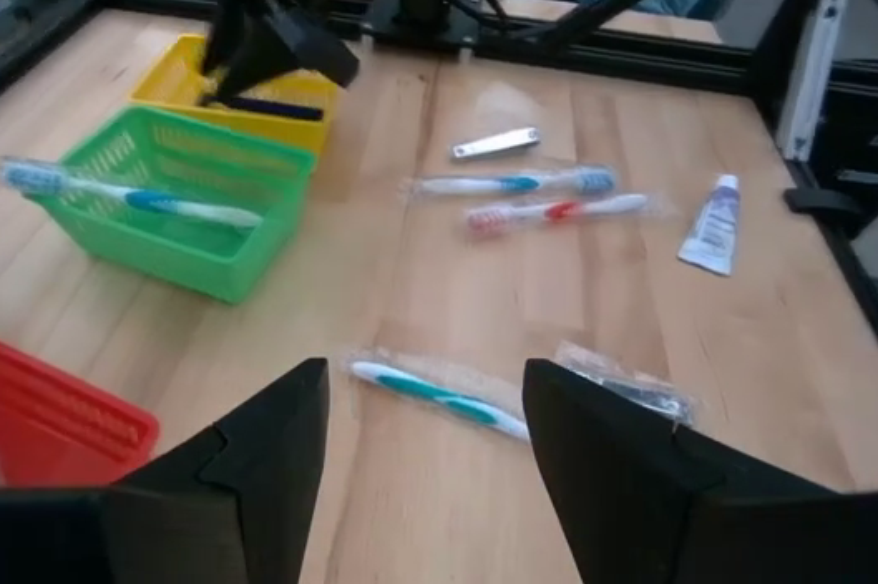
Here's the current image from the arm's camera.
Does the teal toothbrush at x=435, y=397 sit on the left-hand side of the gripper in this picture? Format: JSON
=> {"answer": false}
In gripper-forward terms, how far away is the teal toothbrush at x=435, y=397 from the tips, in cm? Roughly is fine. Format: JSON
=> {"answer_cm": 18}
